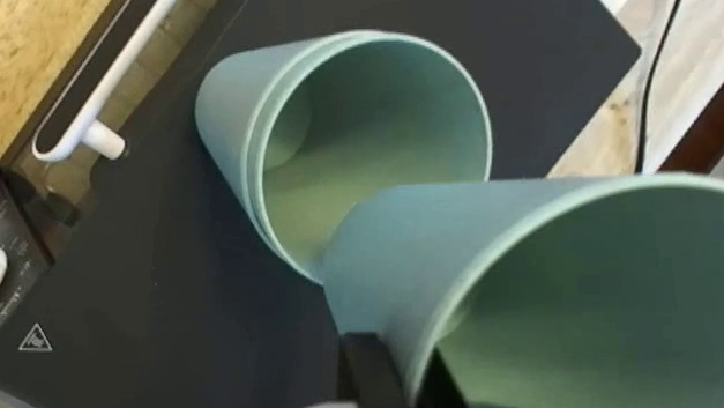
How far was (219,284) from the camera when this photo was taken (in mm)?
438

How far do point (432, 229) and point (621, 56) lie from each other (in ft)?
1.213

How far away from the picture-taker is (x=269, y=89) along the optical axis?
0.296 meters

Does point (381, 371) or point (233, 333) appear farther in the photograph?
point (233, 333)

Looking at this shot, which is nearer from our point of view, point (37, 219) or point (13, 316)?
point (13, 316)

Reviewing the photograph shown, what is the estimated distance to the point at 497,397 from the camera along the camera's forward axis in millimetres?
229

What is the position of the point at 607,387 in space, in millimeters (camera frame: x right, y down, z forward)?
(57, 43, 205)

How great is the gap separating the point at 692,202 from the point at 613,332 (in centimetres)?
5.0

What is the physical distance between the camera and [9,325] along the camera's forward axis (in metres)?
0.397

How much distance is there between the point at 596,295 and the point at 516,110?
11.41 inches

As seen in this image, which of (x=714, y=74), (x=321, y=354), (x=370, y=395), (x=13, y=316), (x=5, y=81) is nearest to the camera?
(x=370, y=395)

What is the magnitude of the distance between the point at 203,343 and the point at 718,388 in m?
0.307

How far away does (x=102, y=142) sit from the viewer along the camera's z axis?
1.312 feet

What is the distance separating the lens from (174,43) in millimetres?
440

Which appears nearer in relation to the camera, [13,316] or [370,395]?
[370,395]

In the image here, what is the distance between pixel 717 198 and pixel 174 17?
1.109ft

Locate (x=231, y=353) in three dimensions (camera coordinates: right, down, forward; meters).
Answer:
(-0.071, 0.081, 0.450)

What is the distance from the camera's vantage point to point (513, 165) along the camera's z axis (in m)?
0.495

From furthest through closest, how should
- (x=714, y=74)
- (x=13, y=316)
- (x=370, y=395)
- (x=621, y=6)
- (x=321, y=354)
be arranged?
(x=714, y=74) > (x=621, y=6) > (x=321, y=354) > (x=13, y=316) > (x=370, y=395)

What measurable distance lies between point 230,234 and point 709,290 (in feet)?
0.952

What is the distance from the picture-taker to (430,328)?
14.7 centimetres

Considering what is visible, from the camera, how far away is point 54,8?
22.30 inches

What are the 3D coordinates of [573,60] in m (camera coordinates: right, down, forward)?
(0.113, -0.077, 0.498)
